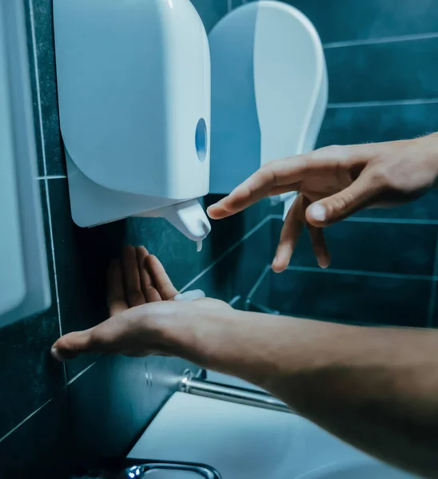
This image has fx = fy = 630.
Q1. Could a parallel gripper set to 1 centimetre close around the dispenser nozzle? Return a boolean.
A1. False

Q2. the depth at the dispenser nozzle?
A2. Around 51.8 centimetres

